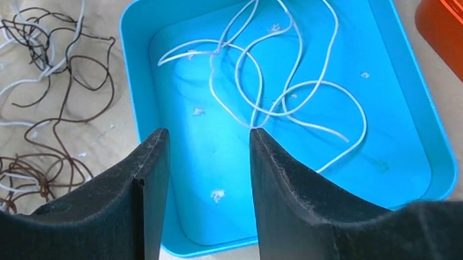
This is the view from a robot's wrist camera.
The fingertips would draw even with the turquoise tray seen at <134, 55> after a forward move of 12.9 cm.
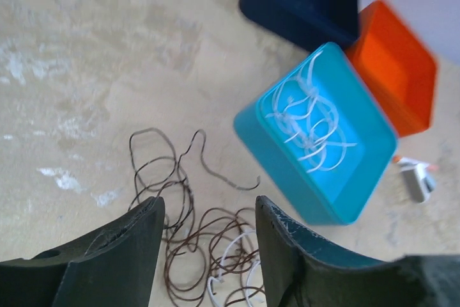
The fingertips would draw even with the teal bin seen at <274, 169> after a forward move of 13.2 cm.
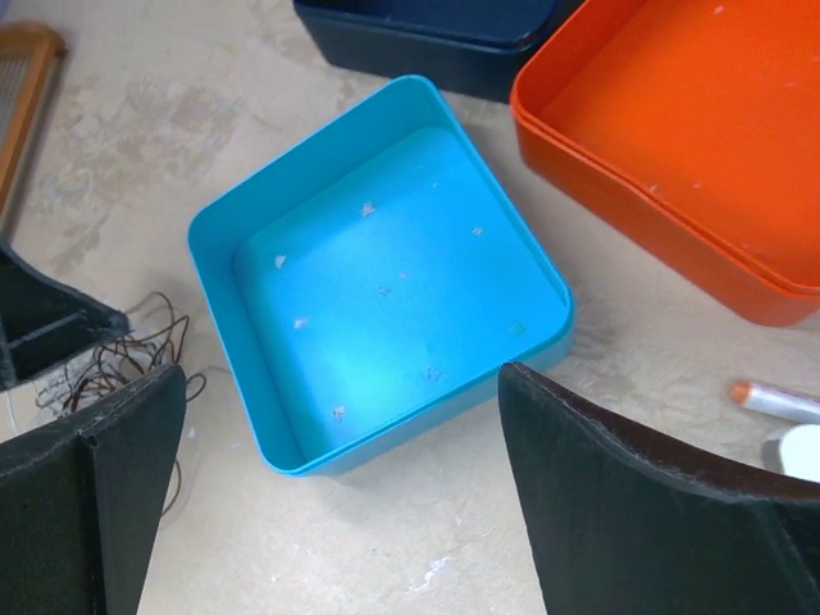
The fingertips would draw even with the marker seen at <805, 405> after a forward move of 4.6 cm.
